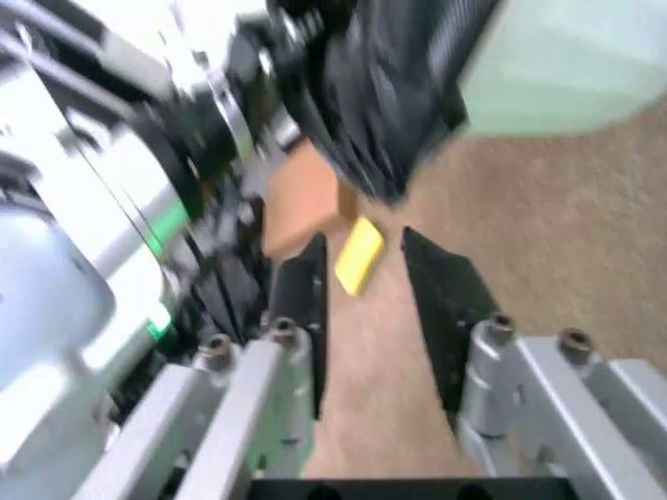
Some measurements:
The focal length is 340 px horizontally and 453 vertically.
Find how much deeper the surface at [230, 273] is than the surface at [662, 199] in this image. No need to be exact.

56 centimetres

How far away from the viewer does the surface at [663, 139] sit? No need to be exact.

41 centimetres

what depth is the surface at [98, 100] at
No need to be exact.

111 centimetres

